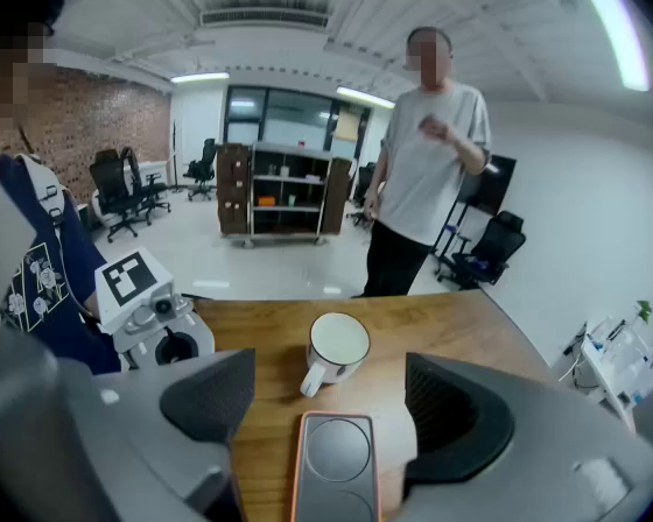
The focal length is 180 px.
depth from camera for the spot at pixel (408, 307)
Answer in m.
About 0.42 metres
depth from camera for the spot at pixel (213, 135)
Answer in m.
About 3.55 metres
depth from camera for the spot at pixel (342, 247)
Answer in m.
About 2.37 metres
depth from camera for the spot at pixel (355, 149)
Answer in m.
About 4.12 metres
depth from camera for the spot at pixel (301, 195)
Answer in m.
About 2.17 metres
